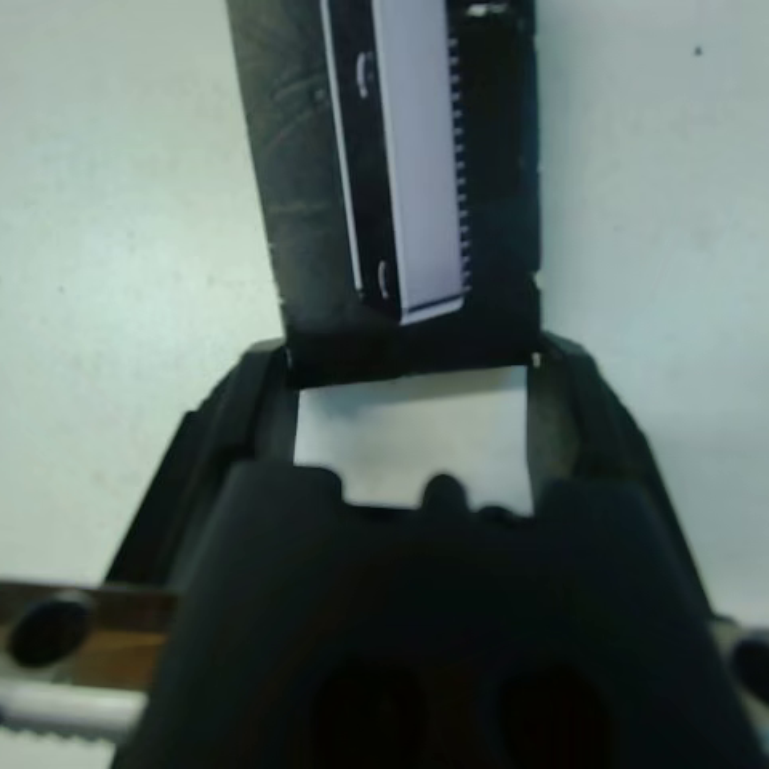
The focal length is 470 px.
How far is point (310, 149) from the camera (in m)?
0.097
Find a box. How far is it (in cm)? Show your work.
Location: (393, 108)
Edge pixels: (260, 193), (537, 185)
Size in the image = sqrt((537 - 260)^2 + (193 - 185)^2) = 277 px
Physical size ≈ 5.9 cm
Distance from the camera = focal length * physical size / size in the image = 470 * 5.9 / 277 = 10.0 cm
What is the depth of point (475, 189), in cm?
10.0
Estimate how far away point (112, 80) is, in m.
0.127
